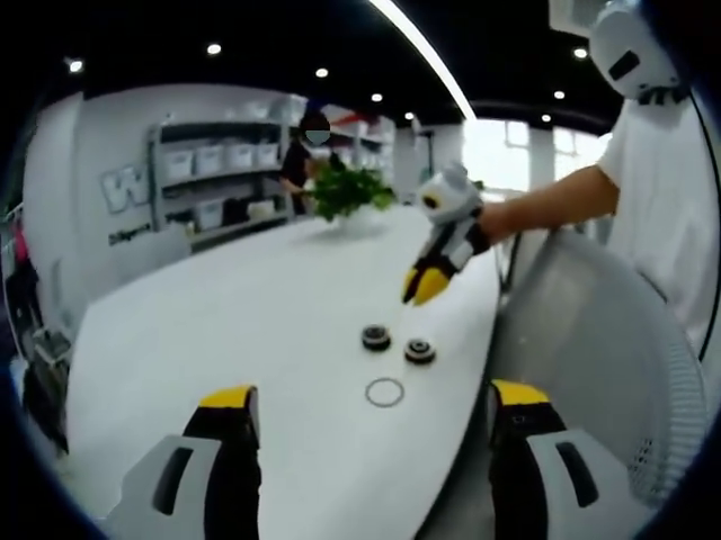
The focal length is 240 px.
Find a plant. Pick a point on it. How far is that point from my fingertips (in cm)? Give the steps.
Where the fingertips would meet: at (374, 389), depth ≈ 11.6 cm
Plant: at (341, 191), depth ≈ 89.6 cm
Forward = object depth − fingertip depth = 89.6 − 11.6 = 78.0 cm
Right of the fingertips ≈ -10.4 cm
Down from the fingertips ≈ -39.3 cm
Total distance = √(forward² + right² + down²) = √(78.0² + (-10.4)² + (-39.3)²) = 88.0 cm
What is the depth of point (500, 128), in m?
3.771
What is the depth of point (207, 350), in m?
0.321
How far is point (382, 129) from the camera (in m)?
4.044
